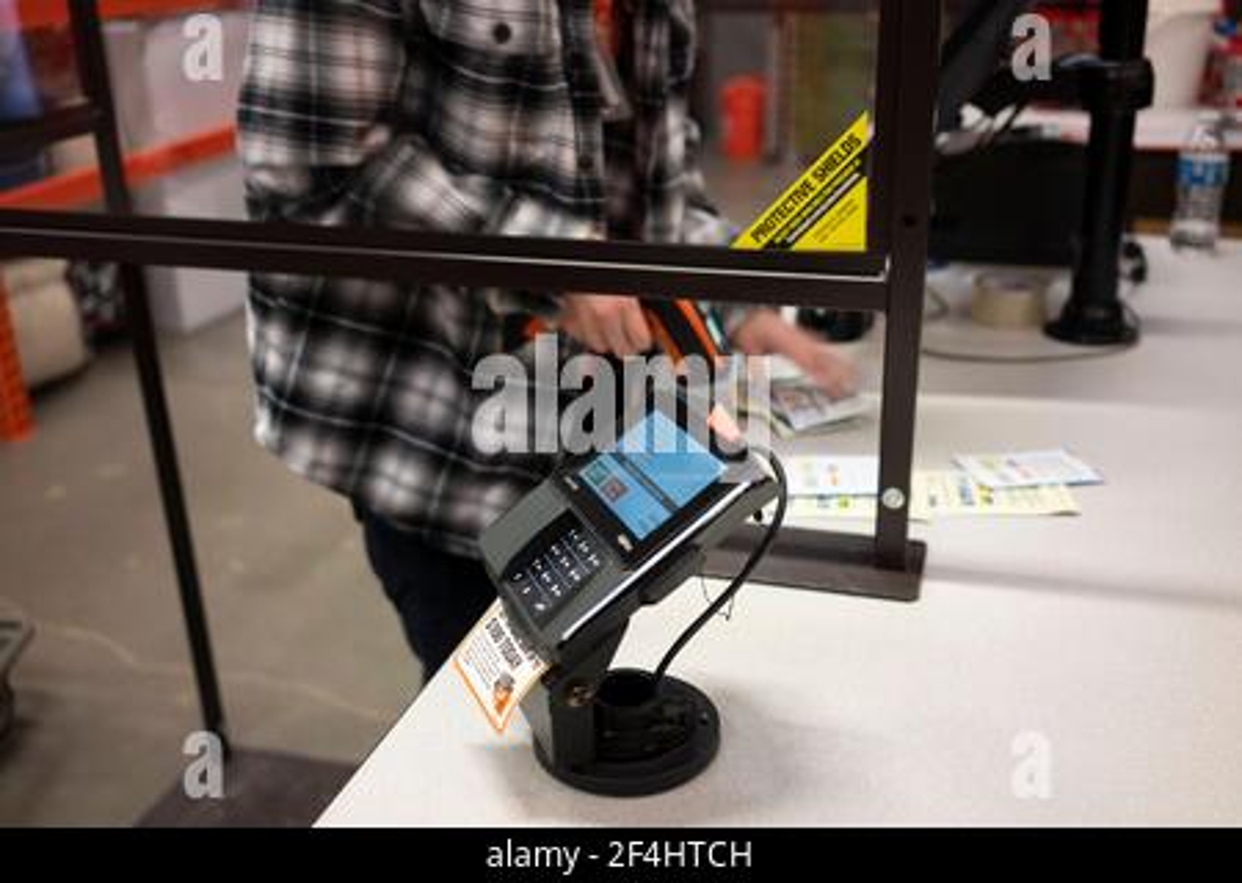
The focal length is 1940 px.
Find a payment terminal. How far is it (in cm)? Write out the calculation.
Pixel: (608, 580)
Endpoints: (586, 787), (655, 404)
Size in pixels = sqrt((655 - 586)^2 + (787 - 404)^2) = 389 px
Physical size: about 28.7 cm
Depth = focal length * physical size / size in pixels = 1940 * 28.7 / 389 = 143.1 cm
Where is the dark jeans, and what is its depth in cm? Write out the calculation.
Pixel: (426, 589)
Endpoints: (360, 509), (462, 636)
Size in pixels = sqrt((462 - 360)^2 + (636 - 509)^2) = 163 px
Physical size: about 17.3 cm
Depth = focal length * physical size / size in pixels = 1940 * 17.3 / 163 = 205.9 cm
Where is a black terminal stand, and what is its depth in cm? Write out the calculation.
Pixel: (619, 727)
Endpoints: (523, 705), (718, 746)
Size in pixels = sqrt((718 - 523)^2 + (746 - 705)^2) = 199 px
Physical size: about 14.9 cm
Depth = focal length * physical size / size in pixels = 1940 * 14.9 / 199 = 145.3 cm
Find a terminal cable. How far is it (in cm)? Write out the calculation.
Pixel: (746, 569)
Endpoints: (658, 682), (787, 478)
Size in pixels = sqrt((787 - 658)^2 + (682 - 478)^2) = 241 px
Physical size: about 17.8 cm
Depth = focal length * physical size / size in pixels = 1940 * 17.8 / 241 = 143.3 cm
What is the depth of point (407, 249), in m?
1.682
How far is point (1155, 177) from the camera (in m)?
2.920
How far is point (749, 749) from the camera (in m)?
1.471
